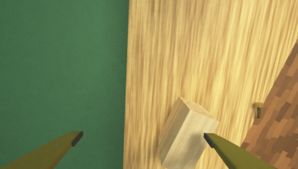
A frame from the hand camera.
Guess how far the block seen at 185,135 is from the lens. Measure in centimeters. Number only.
13.5
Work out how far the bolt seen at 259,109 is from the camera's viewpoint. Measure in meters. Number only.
0.176
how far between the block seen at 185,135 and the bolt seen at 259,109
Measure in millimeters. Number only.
118
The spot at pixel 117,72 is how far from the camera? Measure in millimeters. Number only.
1063
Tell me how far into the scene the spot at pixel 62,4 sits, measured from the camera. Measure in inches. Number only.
38.2
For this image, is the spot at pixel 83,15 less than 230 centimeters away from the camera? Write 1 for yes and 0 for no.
1
